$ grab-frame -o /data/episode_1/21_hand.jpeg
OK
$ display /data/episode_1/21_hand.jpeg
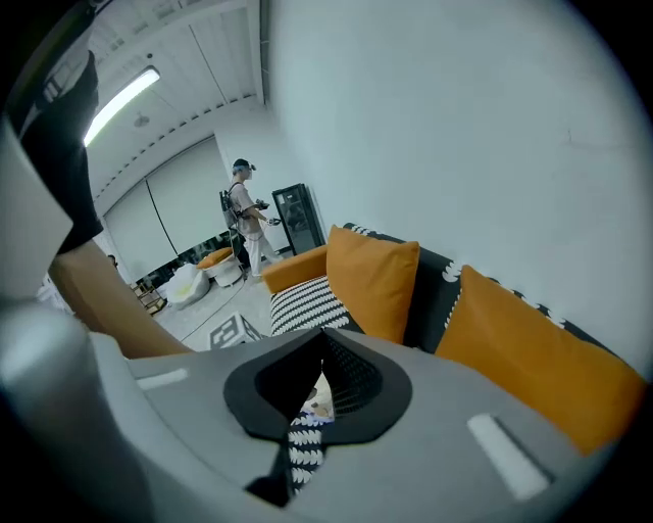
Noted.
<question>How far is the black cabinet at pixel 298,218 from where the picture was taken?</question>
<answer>1.81 m.</answer>
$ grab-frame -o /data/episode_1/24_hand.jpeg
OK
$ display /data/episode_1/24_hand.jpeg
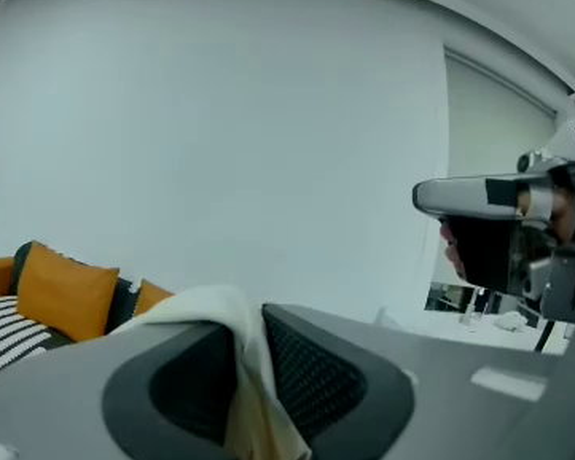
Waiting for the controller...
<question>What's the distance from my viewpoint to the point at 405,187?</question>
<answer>1.17 m.</answer>
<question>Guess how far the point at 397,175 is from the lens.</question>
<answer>1.16 m.</answer>
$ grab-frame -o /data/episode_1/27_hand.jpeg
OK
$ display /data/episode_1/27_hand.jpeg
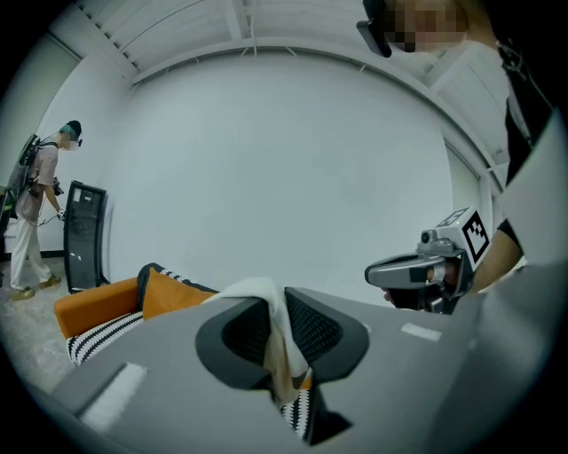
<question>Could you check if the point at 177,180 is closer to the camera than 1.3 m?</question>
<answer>Yes.</answer>
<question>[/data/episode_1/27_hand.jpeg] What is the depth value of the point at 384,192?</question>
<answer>0.69 m.</answer>
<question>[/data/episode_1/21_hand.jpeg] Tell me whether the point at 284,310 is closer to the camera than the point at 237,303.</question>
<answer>Yes.</answer>
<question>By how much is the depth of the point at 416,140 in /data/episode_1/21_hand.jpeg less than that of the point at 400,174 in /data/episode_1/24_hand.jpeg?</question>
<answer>0.83 m.</answer>
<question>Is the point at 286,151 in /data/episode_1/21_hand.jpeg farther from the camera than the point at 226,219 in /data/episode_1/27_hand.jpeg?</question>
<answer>Yes.</answer>
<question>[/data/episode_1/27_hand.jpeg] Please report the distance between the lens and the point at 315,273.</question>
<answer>0.69 m.</answer>
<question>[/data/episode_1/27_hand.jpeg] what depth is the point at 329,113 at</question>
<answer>0.72 m.</answer>
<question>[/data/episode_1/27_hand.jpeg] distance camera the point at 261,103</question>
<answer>0.74 m.</answer>
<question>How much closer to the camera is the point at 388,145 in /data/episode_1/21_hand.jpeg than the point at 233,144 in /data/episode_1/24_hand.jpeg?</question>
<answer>0.65 m.</answer>
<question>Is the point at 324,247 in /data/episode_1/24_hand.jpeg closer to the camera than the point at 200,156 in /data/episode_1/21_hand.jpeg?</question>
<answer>Yes.</answer>
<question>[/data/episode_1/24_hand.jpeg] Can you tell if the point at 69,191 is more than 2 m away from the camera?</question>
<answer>No.</answer>
